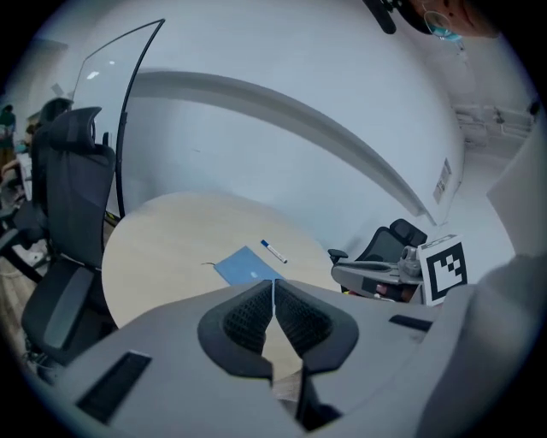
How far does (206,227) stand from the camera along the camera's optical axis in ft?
1.747

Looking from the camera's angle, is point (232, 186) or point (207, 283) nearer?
point (207, 283)

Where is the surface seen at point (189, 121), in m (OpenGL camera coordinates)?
(-0.611, 0.702, -0.696)

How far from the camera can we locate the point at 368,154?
88.2cm

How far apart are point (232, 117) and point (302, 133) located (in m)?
0.512

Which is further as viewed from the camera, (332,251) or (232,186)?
(332,251)

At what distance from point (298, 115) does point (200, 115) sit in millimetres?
695

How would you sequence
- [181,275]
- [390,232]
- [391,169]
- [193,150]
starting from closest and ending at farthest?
[181,275] → [193,150] → [391,169] → [390,232]

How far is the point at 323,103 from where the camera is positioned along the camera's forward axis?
617 millimetres

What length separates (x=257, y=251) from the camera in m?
0.531

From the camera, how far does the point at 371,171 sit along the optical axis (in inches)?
38.57

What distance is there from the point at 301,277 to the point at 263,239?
23.6 cm

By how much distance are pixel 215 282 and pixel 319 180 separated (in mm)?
981

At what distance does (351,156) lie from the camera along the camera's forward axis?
2.993 feet

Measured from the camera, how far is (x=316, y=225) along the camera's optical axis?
119.1cm

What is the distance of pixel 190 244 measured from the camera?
415 mm

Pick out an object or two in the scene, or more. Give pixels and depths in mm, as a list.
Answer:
- curved white wall (300, 111): 737 mm

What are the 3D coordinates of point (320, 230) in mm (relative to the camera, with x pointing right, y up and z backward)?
(458, -119, -1222)
